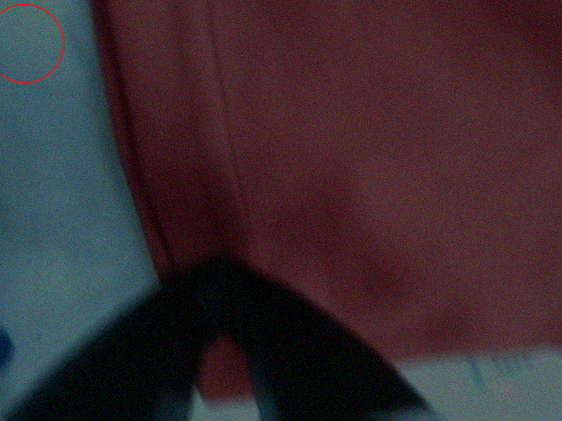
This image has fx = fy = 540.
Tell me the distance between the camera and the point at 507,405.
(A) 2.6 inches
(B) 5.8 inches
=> (B)
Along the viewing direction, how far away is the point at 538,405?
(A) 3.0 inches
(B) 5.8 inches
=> (B)
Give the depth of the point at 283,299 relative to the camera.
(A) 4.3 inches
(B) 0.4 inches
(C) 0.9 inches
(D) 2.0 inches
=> (A)
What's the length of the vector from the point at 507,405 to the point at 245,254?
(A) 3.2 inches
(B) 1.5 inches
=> (A)
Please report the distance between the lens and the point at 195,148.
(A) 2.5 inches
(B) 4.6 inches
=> (B)
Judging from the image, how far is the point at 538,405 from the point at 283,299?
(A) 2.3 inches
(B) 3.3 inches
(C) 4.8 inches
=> (B)
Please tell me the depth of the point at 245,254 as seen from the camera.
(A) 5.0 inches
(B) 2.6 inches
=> (A)
